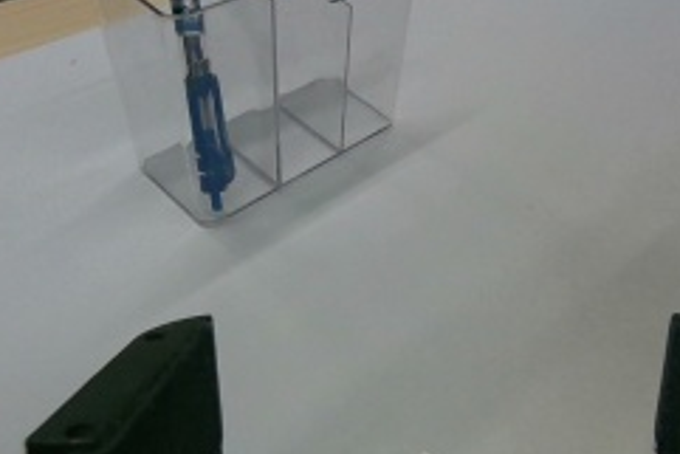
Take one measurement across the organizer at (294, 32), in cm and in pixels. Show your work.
True size ≈ 13.1 cm
Opposite edges: (122, 97), (393, 97)
Size in pixels = 393 - 122 = 271 px
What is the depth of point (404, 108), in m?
0.354
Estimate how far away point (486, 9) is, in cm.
43.3
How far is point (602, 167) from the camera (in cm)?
34.1
